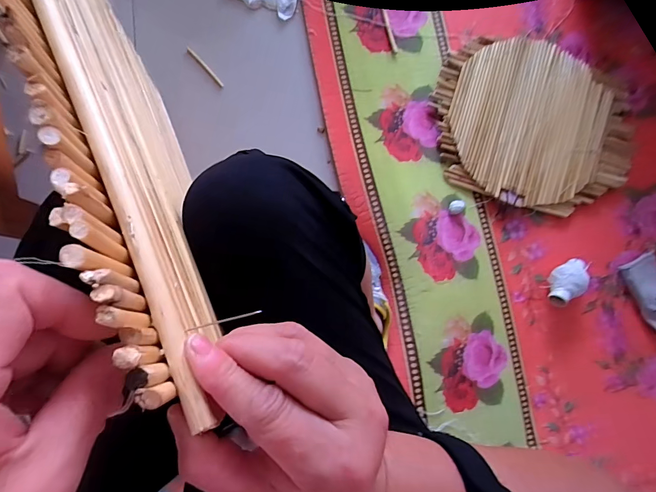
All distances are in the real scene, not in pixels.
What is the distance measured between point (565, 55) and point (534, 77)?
96 mm

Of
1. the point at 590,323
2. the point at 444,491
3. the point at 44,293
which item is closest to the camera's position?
the point at 44,293

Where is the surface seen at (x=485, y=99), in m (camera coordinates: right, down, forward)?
(0.305, -0.284, 0.731)

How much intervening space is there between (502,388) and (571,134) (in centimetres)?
50.7

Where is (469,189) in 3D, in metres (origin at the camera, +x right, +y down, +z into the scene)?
(0.269, -0.108, 0.717)

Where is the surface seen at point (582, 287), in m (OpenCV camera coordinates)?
(0.452, 0.074, 0.670)

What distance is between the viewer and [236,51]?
2.363 ft

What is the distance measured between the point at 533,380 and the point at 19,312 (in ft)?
2.536

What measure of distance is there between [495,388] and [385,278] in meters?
0.275

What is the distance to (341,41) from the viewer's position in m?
0.734

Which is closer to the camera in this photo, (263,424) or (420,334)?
(263,424)

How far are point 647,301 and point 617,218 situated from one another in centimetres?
17.1

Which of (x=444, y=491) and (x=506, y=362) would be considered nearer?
(x=444, y=491)

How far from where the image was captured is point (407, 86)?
2.425ft

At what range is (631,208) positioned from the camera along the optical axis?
755 mm

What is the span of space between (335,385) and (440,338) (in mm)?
519

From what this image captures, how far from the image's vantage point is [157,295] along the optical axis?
0.506 feet

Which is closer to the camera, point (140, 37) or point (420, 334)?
point (420, 334)

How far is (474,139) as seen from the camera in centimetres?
72.0

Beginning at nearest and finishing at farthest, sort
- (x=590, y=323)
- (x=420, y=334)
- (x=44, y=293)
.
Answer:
1. (x=44, y=293)
2. (x=420, y=334)
3. (x=590, y=323)

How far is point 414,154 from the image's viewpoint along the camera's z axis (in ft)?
2.324

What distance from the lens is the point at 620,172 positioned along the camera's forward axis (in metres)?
0.754

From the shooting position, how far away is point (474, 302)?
0.669 m
